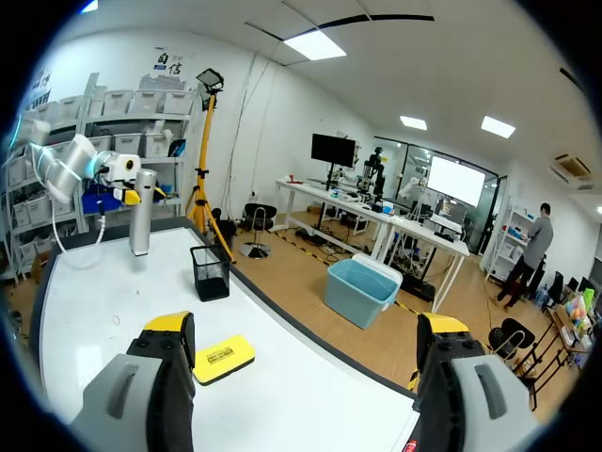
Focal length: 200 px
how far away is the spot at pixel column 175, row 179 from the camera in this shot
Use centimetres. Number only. 195.4
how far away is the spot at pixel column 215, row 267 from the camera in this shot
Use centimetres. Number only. 35.9
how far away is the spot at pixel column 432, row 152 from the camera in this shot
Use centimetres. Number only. 448.5
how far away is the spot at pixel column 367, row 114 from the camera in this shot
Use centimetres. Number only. 429.7
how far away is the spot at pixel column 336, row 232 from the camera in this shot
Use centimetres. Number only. 345.9
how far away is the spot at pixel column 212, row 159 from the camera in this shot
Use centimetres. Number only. 231.0
